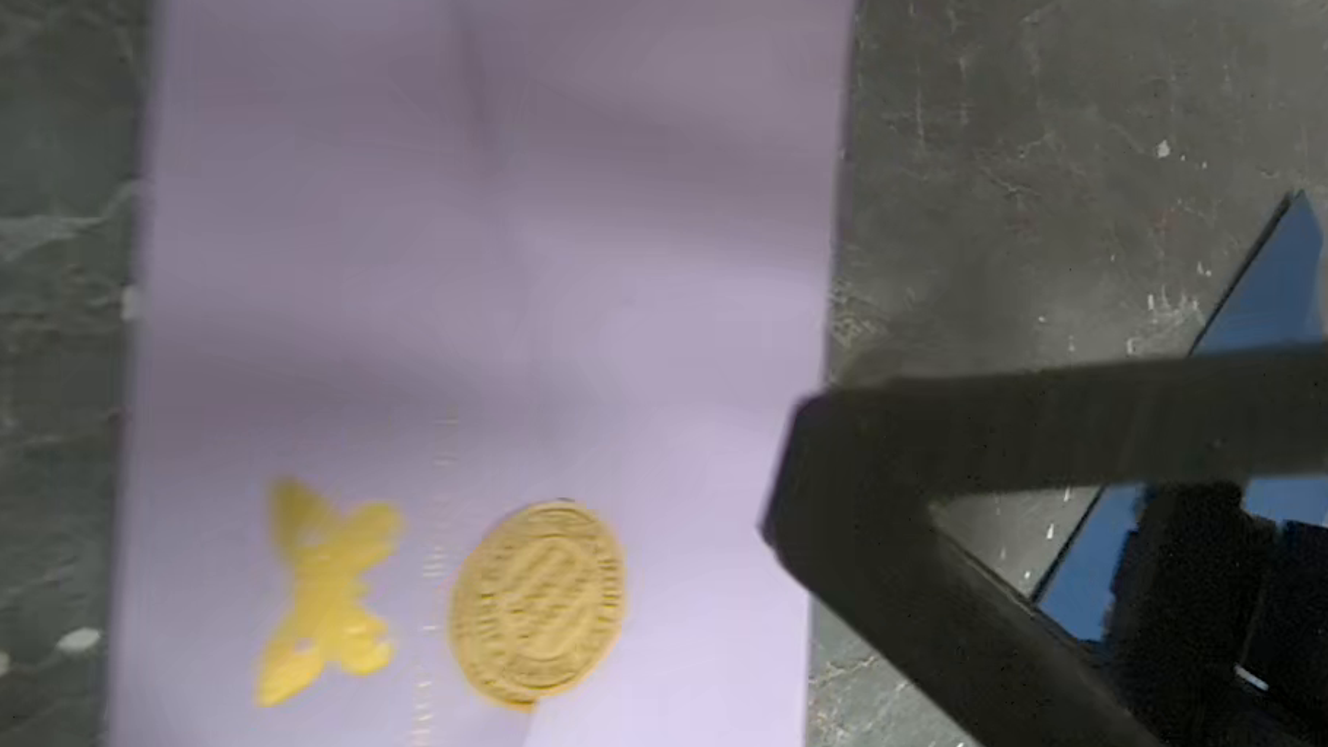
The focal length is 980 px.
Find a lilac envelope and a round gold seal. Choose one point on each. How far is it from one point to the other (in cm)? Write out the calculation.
Lilac envelope: pixel (505, 57), depth ≈ 13.5 cm
Round gold seal: pixel (545, 574), depth ≈ 14.3 cm
Gap in the image plane ≈ 6.7 cm
Depth gap = 14.3 − 13.5 = 0.8 cm
Total distance = √(gap in the image plane² + depth gap²) = √(6.7² + 0.8²) = 6.7 cm
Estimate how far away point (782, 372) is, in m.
0.17
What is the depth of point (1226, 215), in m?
0.29
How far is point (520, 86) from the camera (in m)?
0.14
